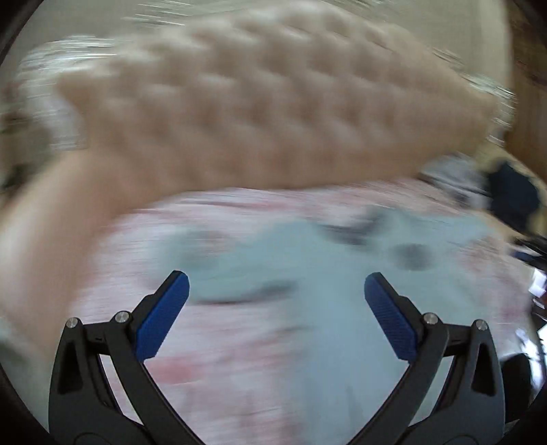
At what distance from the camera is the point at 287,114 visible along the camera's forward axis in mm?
455

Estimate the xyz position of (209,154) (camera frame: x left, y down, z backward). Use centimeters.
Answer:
(15.1, -16.5, -46.1)

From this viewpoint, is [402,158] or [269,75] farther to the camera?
[402,158]

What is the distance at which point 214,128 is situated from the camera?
43.2cm

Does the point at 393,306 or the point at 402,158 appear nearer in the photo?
the point at 393,306

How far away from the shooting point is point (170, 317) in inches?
3.57

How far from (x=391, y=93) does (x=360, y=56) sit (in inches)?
5.83

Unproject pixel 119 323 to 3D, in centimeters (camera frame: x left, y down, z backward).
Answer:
(6.4, 4.1, -6.3)

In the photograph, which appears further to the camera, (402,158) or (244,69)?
(402,158)

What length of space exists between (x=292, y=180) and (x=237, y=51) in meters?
0.36

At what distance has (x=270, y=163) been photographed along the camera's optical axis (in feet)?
1.67

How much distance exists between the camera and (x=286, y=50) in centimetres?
37.7

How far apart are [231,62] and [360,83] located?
0.34m

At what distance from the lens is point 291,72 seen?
1.327ft

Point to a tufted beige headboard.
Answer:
(273, 102)

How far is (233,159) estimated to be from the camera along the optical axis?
1.579ft

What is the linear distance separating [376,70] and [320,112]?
0.775 feet

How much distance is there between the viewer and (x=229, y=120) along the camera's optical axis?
43.4cm
